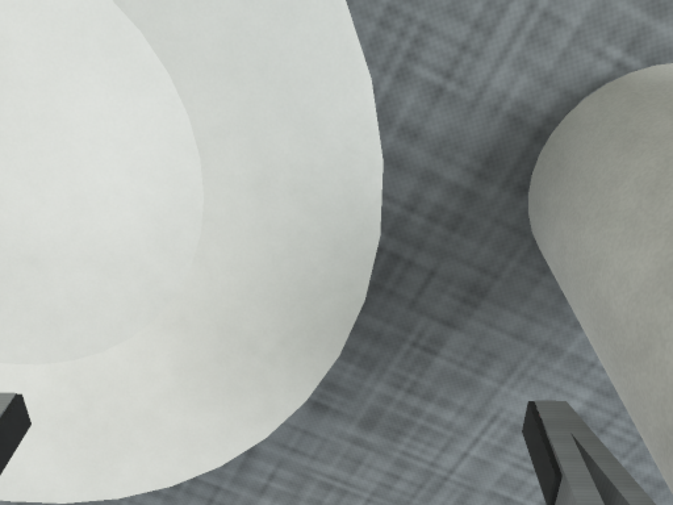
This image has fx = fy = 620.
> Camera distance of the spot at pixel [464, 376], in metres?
about 0.20 metres
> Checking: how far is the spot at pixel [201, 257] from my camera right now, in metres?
about 0.18 metres
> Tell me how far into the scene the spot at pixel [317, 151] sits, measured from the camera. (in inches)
about 6 inches
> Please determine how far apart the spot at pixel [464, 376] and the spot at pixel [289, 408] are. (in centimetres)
about 6 centimetres
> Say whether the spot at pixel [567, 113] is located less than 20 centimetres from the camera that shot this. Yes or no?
yes
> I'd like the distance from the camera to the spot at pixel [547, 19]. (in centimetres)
about 15 centimetres
